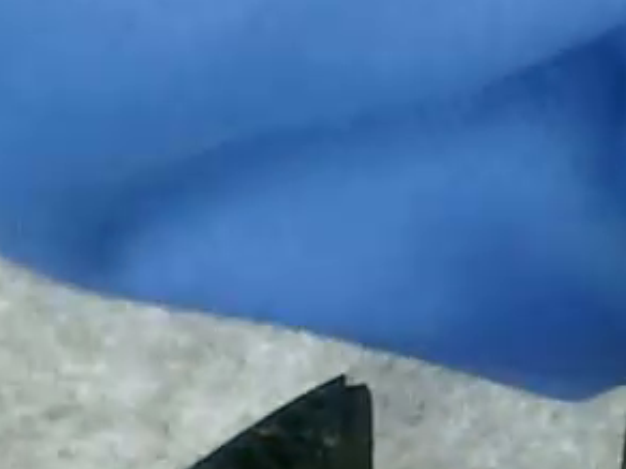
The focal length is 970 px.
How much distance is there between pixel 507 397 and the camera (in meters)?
0.130

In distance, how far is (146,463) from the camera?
148mm

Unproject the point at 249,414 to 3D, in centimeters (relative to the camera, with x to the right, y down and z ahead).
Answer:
(-0.9, 2.6, 14.0)

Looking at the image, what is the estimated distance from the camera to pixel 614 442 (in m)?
0.131

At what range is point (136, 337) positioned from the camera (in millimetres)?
136

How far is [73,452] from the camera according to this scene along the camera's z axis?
0.490ft

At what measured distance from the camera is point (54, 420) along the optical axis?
0.481ft

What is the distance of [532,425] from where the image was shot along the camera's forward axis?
0.132 metres

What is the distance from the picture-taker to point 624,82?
0.320ft

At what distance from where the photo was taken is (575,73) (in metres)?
0.096

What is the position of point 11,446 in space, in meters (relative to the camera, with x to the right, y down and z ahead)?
(-0.044, 0.032, 0.151)
